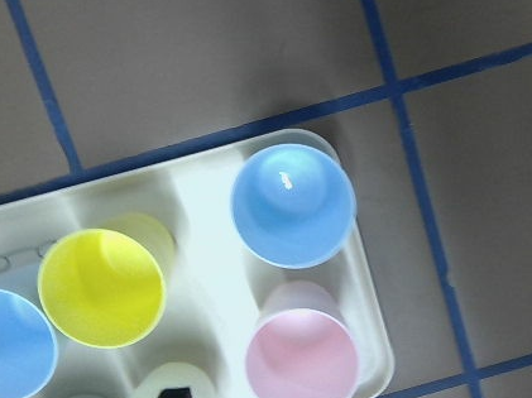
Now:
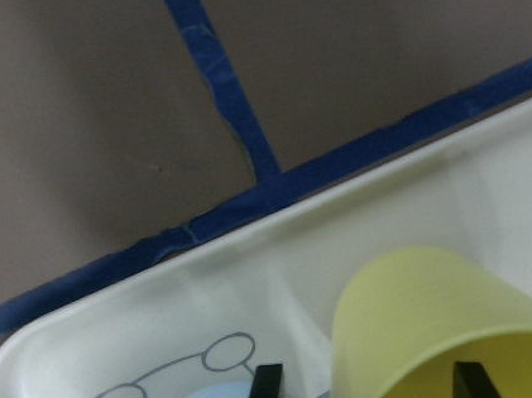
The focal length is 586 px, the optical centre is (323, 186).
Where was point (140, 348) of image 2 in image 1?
[9, 239]
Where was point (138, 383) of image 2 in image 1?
[7, 257]
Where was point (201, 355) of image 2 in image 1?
[36, 248]
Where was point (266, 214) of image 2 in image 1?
[74, 186]
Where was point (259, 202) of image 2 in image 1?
[71, 181]
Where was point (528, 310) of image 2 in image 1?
[148, 236]
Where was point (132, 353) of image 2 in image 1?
[5, 241]
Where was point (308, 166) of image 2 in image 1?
[95, 168]
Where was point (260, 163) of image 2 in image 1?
[73, 163]
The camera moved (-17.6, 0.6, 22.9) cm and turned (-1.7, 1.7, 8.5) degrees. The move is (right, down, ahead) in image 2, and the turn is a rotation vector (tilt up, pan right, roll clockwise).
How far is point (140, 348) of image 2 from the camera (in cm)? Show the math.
Same point in image 1: (9, 239)
Lens distortion: small
With the camera's turn undone = (9, 239) rotated by (1.7, -1.7, -8.5) degrees = (-2, 270)
Disparity in x = -2 - 140 = -142 px
Pixels from centre = -2 - 323 = -325 px
Depth = (focal length · move right - pixels from centre · move ahead) / disparity = (586 · (-17.6) - (-325) · 22.9) / (-142) = (-10313.6 - (-7442.5)) / (-142) = -2871.1 / (-142) = 20.2 cm
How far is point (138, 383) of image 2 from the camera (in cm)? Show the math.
Same point in image 1: (7, 257)
Lens distortion: small
With the camera's turn undone = (7, 257) rotated by (1.7, -1.7, -8.5) degrees = (-1, 288)
Disparity in x = -1 - 138 = -139 px
Pixels from centre = -1 - 323 = -324 px
Depth = (focal length · move right - pixels from centre · move ahead) / disparity = (586 · (-17.6) - (-324) · 22.9) / (-139) = (-10313.6 - (-7419.6)) / (-139) = -2894 / (-139) = 20.8 cm
